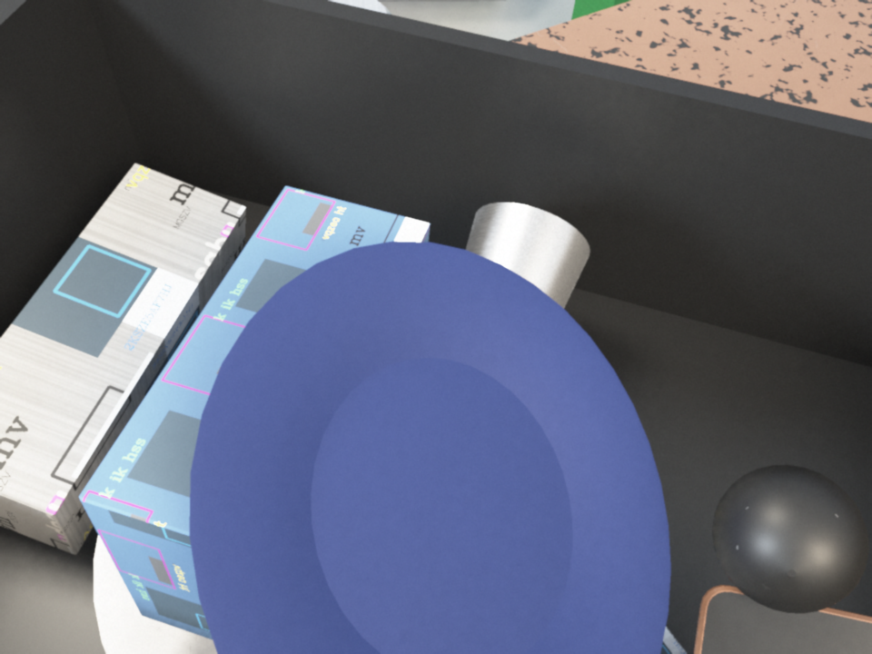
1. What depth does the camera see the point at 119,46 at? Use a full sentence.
The camera's distance to the point at 119,46 comes out to 49.6 cm.
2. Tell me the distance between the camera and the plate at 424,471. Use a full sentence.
From the lens, the plate at 424,471 is about 28.2 cm away.
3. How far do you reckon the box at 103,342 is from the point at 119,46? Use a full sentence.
The straight-line distance between the box at 103,342 and the point at 119,46 is 19.6 cm.
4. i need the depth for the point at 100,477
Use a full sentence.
The point at 100,477 is at a depth of 25.5 cm.
